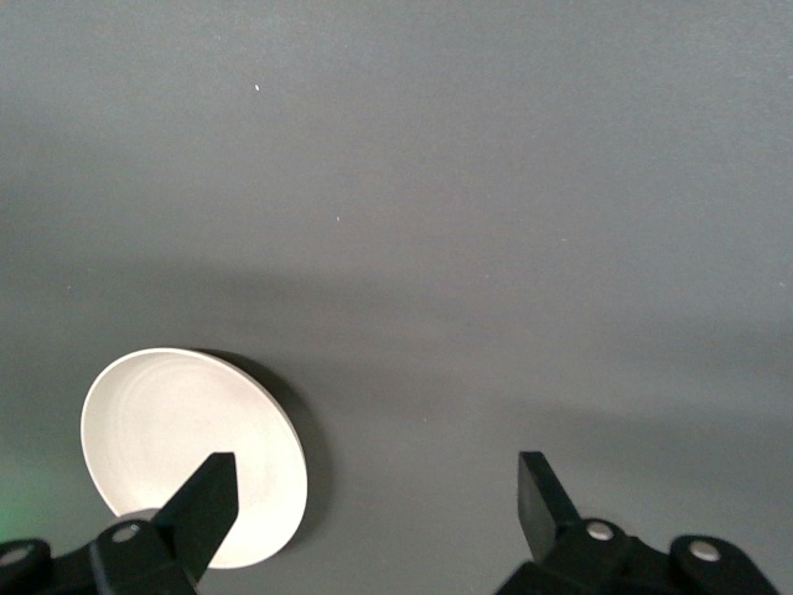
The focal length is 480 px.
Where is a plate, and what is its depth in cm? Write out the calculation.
Location: (164, 408)
Opposite edges: (88, 392), (304, 511)
Apparent size = sqrt((304 - 88)^2 + (511 - 392)^2) = 247 px
Real size ≈ 19.6 cm
Distance from the camera = focal length * real size / apparent size = 480 * 19.6 / 247 = 38.1 cm
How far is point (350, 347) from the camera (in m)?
0.355
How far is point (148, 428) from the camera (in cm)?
40.5
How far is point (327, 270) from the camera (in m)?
0.342
